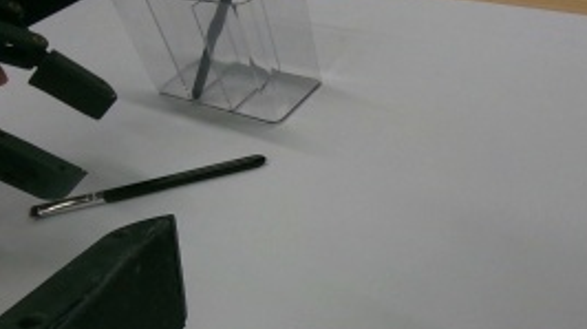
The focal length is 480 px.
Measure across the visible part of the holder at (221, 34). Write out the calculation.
Physical size ≈ 13.3 cm
Edges: (126, 29), (310, 29)
Apparent size = 310 - 126 = 184 px
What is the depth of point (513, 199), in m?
0.256
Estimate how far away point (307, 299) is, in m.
0.229
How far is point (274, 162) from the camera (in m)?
0.302
